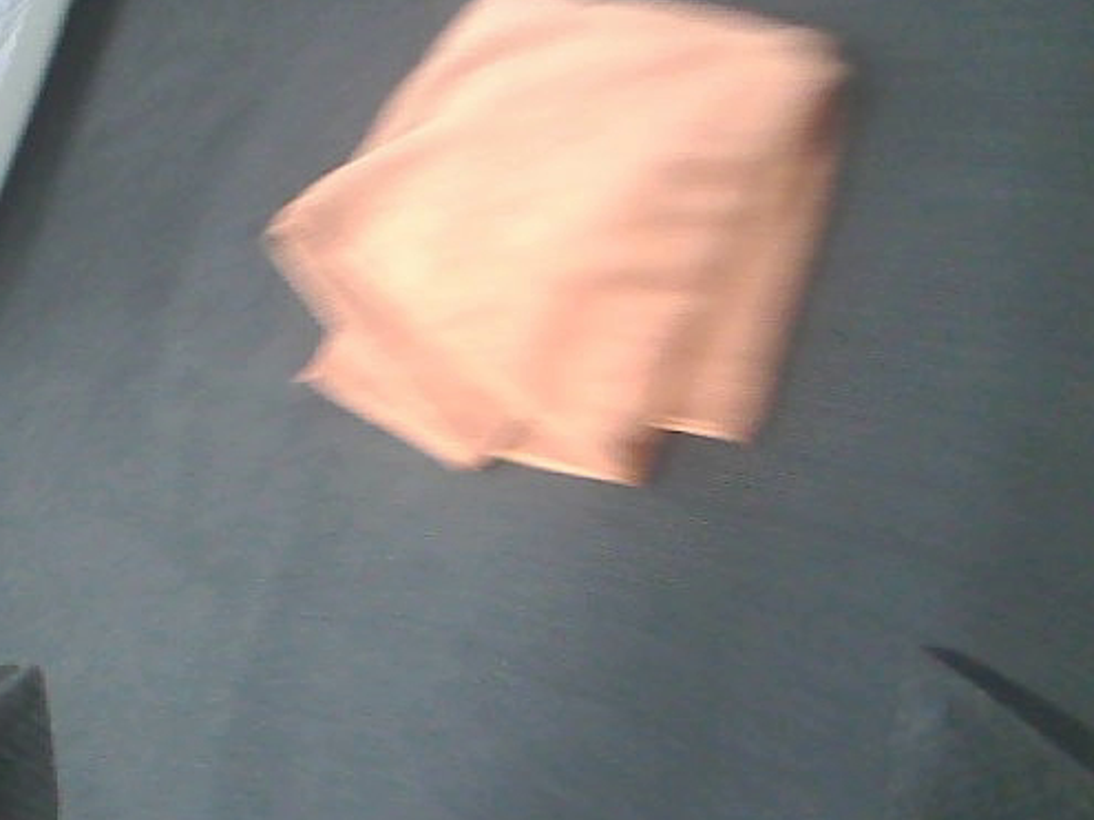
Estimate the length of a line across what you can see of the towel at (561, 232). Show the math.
True size ≈ 18.3 cm
Endpoints: (317, 183), (800, 280)
Apparent size = √((800 - 317)² + (280 - 183)²) = 493 px
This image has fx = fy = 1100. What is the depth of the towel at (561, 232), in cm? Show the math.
Distance = focal length · true size / apparent size = 1100 · 18.3 / 493 = 40.8 cm
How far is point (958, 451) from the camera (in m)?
0.344
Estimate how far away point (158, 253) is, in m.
0.476
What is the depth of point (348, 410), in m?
0.426
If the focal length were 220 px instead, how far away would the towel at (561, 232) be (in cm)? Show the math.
Distance = focal length · true size / apparent size = 220 · 18.3 / 493 = 8.2 cm
